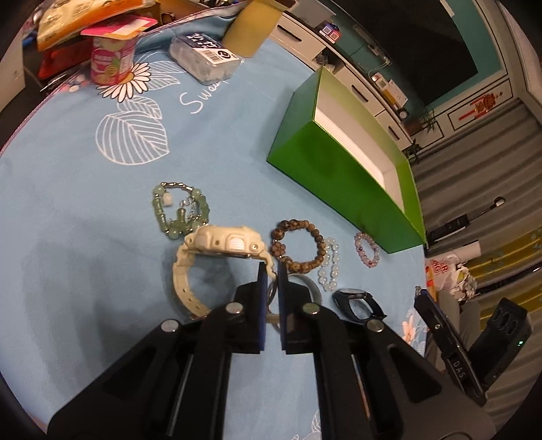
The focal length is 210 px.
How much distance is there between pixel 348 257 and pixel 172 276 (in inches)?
8.12

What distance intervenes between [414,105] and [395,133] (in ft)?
1.562

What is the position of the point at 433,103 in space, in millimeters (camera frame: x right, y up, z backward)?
(1837, 1263, -1548)

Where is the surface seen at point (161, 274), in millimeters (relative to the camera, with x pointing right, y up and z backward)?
(-75, -41, -124)

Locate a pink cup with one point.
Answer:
(110,61)

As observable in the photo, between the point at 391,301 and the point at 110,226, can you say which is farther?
the point at 391,301

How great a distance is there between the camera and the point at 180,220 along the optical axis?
0.143 m

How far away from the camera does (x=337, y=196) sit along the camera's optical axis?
23.8 cm

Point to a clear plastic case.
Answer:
(207,63)

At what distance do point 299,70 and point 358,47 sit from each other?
1.785m

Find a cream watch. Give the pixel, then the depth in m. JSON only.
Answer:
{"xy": [224, 242], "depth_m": 0.103}

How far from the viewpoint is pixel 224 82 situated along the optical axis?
22.9 centimetres

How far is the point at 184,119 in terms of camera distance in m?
0.176

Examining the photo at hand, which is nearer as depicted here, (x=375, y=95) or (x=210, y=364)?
(x=210, y=364)

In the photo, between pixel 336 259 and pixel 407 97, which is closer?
pixel 336 259

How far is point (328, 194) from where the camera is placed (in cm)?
23.9

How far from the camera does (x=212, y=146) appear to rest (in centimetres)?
18.5

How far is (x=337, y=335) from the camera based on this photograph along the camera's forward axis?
61 mm

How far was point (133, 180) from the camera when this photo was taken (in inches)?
5.17

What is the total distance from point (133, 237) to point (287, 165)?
16.3 cm
